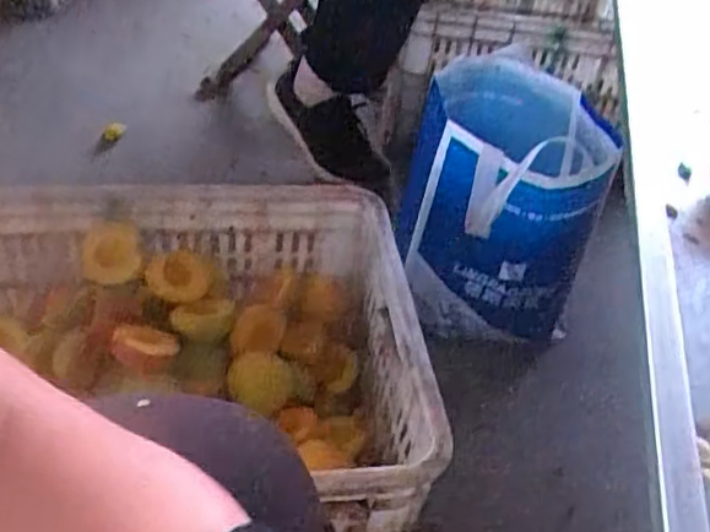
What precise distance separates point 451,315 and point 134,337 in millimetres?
462

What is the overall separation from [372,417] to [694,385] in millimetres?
357

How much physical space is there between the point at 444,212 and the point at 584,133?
215 millimetres

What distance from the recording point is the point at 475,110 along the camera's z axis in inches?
44.37

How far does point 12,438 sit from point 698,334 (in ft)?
1.459

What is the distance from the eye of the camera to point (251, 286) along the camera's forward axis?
89.1 centimetres

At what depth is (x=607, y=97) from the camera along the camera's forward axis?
1341mm

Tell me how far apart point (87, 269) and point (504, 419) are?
1.908ft

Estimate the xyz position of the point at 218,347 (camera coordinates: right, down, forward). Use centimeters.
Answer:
(-14.2, 8.5, 78.5)

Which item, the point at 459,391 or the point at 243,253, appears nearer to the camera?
the point at 243,253

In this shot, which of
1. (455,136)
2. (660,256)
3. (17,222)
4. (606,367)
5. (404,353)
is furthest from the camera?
(606,367)

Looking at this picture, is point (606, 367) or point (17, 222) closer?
point (17, 222)

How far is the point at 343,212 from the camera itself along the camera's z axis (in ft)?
2.706

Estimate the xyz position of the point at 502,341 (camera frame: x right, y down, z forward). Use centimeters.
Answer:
(20.0, 10.3, 102.8)

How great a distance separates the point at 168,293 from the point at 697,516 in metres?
0.574

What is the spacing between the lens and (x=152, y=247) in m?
0.834

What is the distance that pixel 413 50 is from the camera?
1.445 m

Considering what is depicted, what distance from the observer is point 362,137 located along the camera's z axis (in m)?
1.376

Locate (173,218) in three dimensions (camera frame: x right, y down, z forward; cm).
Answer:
(-19.7, -5.1, 81.3)

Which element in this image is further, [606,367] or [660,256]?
[606,367]

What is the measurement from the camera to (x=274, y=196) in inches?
32.63

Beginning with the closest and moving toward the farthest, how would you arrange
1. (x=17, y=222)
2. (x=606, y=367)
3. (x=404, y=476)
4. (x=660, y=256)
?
(x=660, y=256)
(x=404, y=476)
(x=17, y=222)
(x=606, y=367)

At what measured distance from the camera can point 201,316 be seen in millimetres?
788
